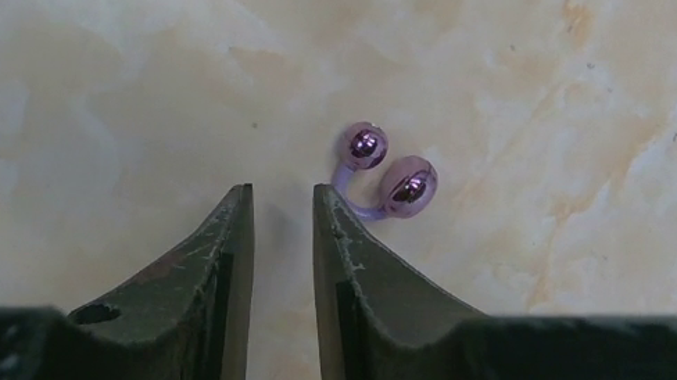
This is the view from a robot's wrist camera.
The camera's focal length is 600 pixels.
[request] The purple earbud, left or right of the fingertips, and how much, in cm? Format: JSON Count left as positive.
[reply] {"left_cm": -3.6}
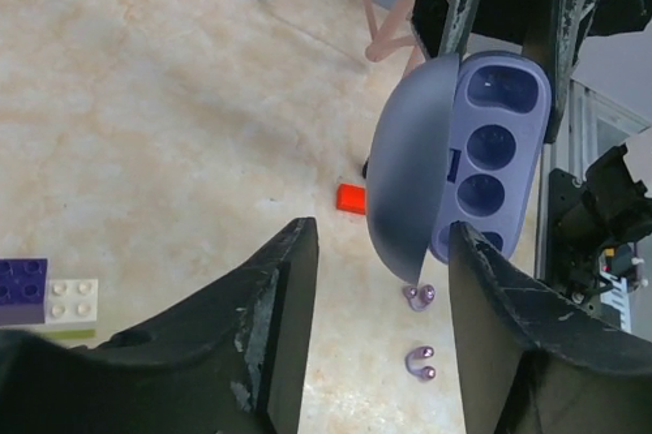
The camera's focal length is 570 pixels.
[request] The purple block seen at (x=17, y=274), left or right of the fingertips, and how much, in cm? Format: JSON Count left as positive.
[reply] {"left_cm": 23.0}
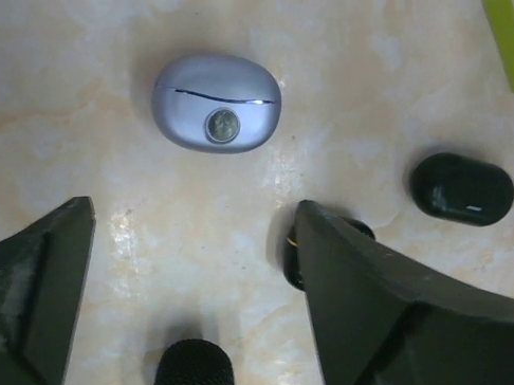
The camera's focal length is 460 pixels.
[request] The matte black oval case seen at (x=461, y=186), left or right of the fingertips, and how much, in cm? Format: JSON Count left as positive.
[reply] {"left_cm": -15.4}
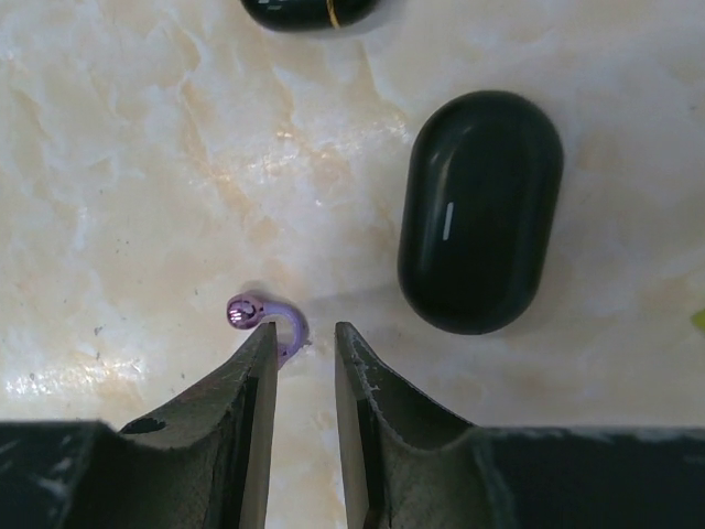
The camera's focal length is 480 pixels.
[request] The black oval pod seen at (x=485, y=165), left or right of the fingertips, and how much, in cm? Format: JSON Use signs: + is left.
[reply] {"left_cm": -4.6}
